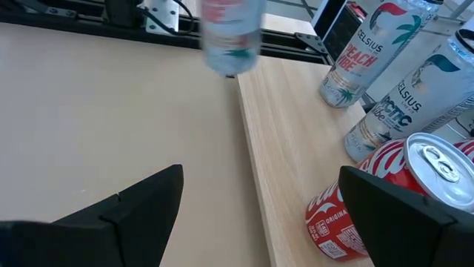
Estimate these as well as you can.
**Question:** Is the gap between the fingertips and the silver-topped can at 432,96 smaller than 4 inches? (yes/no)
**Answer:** No.

